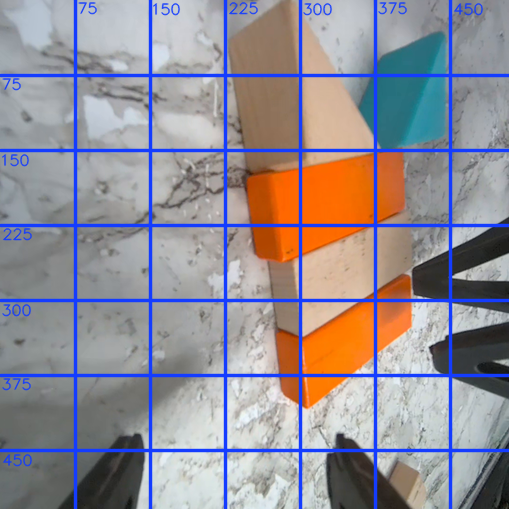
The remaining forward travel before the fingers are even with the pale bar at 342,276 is 5.4 centimetres.
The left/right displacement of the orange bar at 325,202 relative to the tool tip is 3.4 centimetres right.
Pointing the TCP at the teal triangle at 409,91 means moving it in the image up.
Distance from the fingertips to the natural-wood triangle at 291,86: 10.1 centimetres.
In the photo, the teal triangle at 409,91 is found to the right of the gripper.
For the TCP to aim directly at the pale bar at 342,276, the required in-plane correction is 4.5 centimetres right and 2.5 centimetres up.
